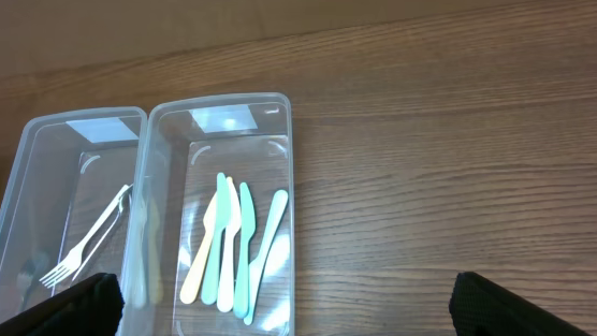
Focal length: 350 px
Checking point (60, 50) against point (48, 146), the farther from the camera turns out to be point (60, 50).
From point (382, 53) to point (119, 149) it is forty-four centimetres.
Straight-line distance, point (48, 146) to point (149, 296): twenty-six centimetres.
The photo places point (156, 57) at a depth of sixty centimetres.
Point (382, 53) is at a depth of fifty-five centimetres.
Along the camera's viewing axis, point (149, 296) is forty-four centimetres out.
